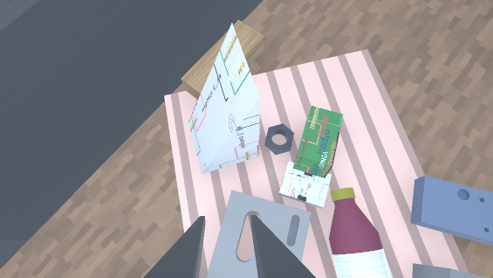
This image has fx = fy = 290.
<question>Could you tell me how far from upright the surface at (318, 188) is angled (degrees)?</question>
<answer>90</answer>
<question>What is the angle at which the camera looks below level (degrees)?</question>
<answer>71</answer>
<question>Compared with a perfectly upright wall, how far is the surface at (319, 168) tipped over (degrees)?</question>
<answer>12</answer>
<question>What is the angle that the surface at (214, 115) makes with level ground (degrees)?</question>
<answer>65</answer>
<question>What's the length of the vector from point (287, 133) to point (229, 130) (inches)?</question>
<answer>5</answer>
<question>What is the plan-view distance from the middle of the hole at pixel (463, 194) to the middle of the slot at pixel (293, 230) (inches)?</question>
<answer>9</answer>
